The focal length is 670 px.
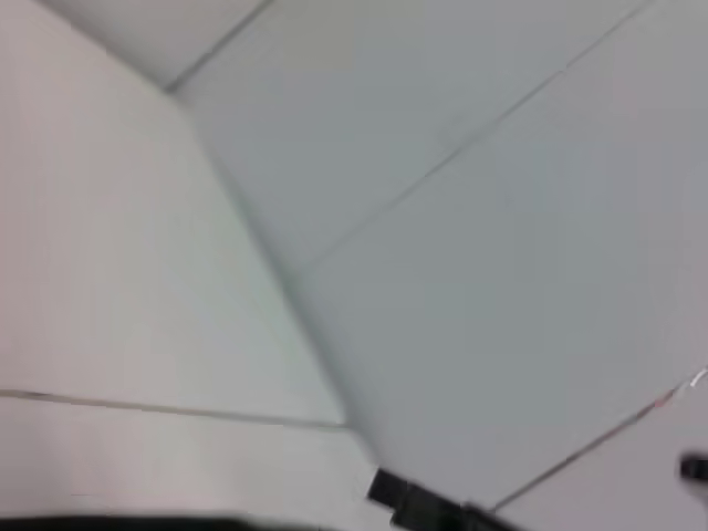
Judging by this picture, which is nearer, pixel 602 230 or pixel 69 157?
pixel 69 157

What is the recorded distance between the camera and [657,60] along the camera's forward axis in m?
0.782

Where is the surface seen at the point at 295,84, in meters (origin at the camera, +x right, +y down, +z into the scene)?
(-0.073, -0.267, 0.976)

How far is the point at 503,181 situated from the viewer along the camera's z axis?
2.729ft

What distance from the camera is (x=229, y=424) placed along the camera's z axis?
0.562 m

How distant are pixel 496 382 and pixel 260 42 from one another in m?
0.602

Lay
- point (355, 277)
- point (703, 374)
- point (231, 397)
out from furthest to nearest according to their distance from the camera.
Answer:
point (355, 277)
point (703, 374)
point (231, 397)

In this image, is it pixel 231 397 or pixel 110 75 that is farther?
pixel 110 75

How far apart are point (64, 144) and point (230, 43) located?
1.494 feet

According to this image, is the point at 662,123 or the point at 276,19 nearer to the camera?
the point at 662,123

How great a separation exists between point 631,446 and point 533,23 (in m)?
0.515

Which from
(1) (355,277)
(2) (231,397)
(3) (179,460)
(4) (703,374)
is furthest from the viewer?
(1) (355,277)

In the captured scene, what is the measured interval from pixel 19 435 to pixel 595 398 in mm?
592

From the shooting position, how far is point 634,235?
762 mm

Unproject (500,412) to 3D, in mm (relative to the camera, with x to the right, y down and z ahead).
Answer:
(179, 166, 788)

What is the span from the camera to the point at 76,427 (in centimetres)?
41.3

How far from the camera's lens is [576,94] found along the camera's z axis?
2.668 ft

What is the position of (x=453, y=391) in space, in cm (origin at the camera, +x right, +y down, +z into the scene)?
(12.8, 14.7, 81.4)

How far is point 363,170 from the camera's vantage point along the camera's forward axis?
2.990ft

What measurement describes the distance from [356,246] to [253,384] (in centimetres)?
31.3

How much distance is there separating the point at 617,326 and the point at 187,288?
46.8 centimetres

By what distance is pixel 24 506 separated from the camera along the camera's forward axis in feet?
1.136

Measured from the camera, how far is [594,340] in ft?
2.493
